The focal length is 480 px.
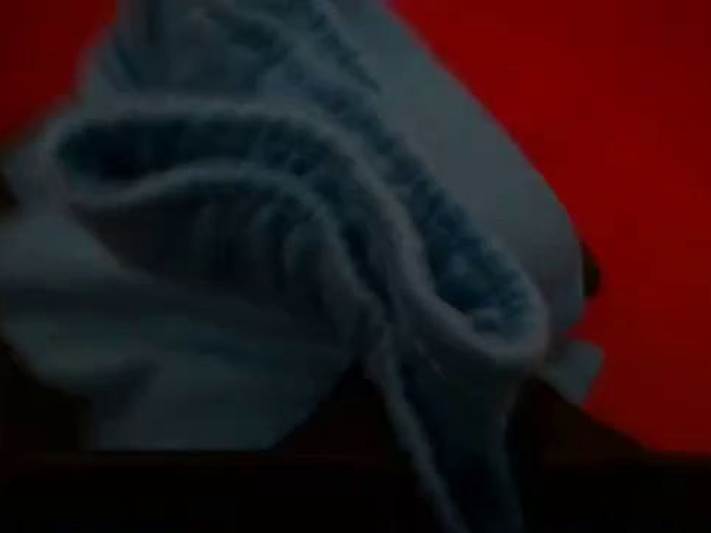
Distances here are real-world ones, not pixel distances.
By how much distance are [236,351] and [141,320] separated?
0.03m

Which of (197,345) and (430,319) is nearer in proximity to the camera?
(430,319)

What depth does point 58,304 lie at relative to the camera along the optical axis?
126 millimetres

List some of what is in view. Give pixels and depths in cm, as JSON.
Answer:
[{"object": "ribbed blue cloth", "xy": [274, 253], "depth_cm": 10.4}]

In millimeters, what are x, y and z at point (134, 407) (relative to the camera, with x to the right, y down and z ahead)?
(-53, 34, 118)

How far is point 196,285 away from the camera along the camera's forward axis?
4.69 inches

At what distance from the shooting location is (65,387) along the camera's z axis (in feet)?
0.39

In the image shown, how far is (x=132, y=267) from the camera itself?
0.396 feet

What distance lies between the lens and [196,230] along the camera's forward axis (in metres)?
0.11

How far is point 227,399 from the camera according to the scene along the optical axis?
115 millimetres

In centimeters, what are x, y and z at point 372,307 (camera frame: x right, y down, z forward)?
(0.3, 0.7, 8.6)

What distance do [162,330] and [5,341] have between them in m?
0.04

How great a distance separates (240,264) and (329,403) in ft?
0.16

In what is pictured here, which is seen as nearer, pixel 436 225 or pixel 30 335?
pixel 436 225

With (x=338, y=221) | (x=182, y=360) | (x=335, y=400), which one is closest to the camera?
(x=335, y=400)

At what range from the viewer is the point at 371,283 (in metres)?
0.09

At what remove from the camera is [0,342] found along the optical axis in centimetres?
12.7

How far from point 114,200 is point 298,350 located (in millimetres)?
51
